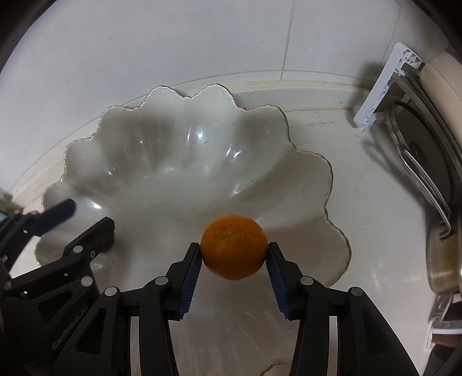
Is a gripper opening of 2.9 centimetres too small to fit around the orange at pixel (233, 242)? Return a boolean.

true

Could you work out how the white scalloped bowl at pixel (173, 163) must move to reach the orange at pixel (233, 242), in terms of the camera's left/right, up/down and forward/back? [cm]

right by 6.5, down by 6.3 and back by 8.3

